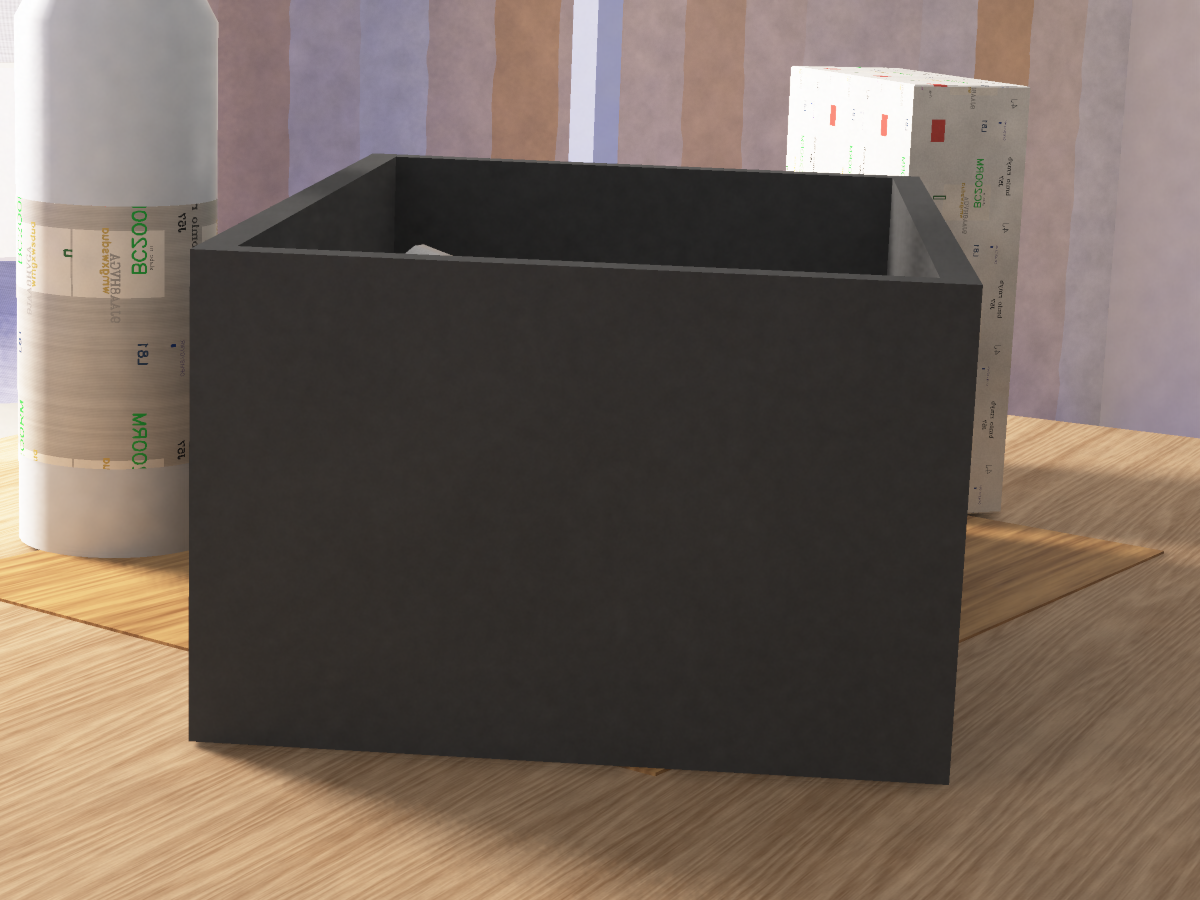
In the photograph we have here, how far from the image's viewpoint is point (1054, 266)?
5.319 m

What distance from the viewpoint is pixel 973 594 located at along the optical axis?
109.4cm

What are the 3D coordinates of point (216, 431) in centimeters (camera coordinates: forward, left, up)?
(83.8, 12.8, 0.6)

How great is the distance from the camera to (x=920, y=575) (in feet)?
2.724

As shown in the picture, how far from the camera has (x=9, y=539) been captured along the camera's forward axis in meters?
1.133

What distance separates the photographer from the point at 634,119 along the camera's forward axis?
4.849 m

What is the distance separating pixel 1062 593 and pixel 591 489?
1.124 feet

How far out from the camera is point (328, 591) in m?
0.846

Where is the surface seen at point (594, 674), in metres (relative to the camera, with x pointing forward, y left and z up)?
(0.845, 0.002, -0.076)

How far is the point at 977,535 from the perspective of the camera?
1.204m

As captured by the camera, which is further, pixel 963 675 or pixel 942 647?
pixel 963 675

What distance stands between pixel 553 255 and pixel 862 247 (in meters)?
0.146

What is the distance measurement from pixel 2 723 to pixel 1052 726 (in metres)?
0.377

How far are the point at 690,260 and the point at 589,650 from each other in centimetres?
37.8

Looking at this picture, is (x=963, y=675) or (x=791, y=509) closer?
(x=791, y=509)

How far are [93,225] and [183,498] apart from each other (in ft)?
0.422

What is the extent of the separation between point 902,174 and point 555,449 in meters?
0.429

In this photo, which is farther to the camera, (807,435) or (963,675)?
(963,675)

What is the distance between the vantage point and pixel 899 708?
2.756 ft

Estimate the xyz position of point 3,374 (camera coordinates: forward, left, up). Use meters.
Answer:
(3.204, 0.763, 0.097)

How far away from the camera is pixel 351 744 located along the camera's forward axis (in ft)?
2.809
